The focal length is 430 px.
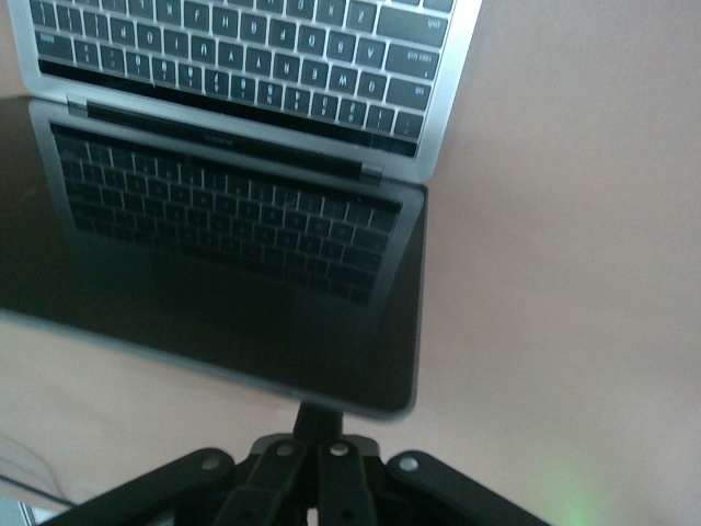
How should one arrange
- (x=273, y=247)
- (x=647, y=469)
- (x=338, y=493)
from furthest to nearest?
(x=647, y=469)
(x=273, y=247)
(x=338, y=493)

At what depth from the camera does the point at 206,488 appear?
0.102 m

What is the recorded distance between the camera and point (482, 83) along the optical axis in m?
0.265

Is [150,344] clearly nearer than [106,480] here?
Yes

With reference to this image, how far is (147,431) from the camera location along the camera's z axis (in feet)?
1.571

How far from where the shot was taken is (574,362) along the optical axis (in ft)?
1.140

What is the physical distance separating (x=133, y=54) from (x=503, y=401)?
399 mm

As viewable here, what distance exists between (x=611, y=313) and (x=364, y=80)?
0.828 feet

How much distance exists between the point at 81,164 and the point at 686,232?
384 millimetres

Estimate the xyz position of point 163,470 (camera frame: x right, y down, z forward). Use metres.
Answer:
(-0.048, 0.052, 0.106)

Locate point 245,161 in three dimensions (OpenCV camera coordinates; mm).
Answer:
(-71, -68, 280)

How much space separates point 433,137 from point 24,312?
0.233m

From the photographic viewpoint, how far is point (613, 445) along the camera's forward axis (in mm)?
382

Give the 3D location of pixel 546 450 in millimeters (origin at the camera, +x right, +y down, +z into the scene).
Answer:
(182, 176, 398)

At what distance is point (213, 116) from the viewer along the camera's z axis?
0.293 m

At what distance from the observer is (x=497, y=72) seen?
26.1 cm

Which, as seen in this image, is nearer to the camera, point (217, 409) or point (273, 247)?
point (273, 247)

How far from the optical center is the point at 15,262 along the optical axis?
15.1 centimetres

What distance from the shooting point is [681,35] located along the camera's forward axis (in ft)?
0.783

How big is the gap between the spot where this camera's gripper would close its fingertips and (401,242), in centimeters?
9.4

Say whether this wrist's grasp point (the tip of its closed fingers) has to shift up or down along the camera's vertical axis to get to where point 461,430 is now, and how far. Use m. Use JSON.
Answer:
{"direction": "down", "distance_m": 0.098}

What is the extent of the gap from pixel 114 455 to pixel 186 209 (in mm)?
452

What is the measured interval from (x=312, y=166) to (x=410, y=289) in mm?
151

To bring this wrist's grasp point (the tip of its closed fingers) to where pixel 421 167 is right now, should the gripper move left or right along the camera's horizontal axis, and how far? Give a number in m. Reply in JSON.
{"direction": "right", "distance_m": 0.057}

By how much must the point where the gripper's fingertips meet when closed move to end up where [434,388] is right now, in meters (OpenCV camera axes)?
(0.084, 0.052, 0.219)

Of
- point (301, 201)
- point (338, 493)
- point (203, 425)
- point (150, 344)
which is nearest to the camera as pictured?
point (338, 493)

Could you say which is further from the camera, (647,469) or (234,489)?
(647,469)
